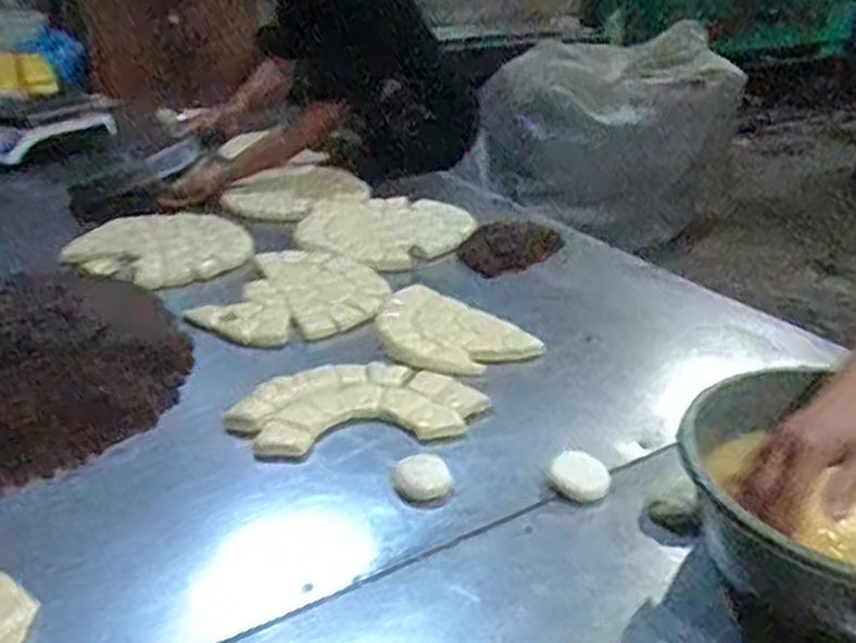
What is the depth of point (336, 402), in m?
0.980
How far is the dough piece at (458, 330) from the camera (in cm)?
115.5
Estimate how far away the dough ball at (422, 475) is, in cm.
85.9
